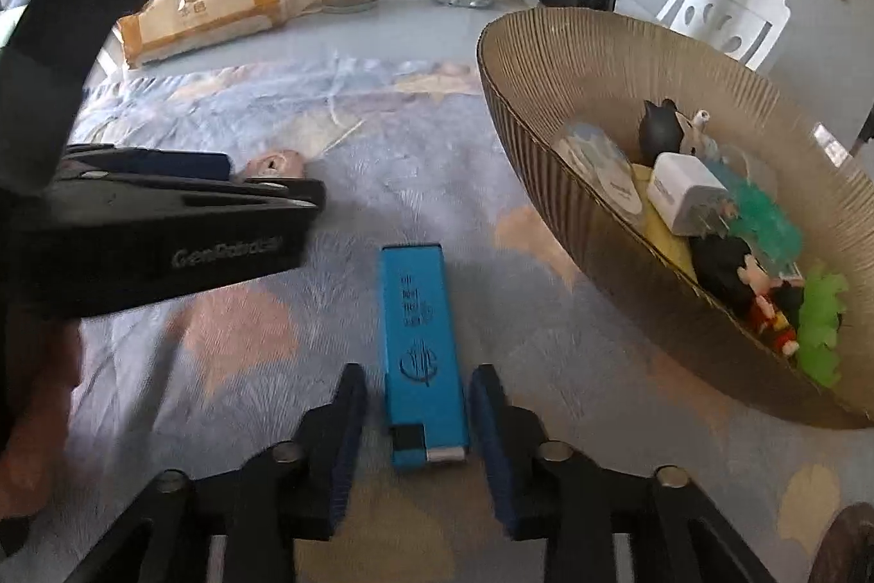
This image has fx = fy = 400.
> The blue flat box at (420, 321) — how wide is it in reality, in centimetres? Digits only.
2.3
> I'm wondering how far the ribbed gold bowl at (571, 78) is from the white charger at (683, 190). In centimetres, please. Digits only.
9.7
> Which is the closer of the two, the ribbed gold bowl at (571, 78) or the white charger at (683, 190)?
white charger
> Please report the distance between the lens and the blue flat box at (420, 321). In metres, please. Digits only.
0.128
